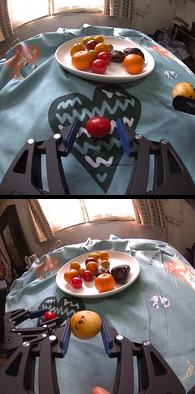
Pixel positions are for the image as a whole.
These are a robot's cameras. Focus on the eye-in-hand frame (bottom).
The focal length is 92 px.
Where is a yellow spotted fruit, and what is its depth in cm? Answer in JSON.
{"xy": [85, 326], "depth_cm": 9.9}
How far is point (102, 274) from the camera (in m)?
0.20
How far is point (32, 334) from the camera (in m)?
0.13
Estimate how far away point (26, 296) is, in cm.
30.0
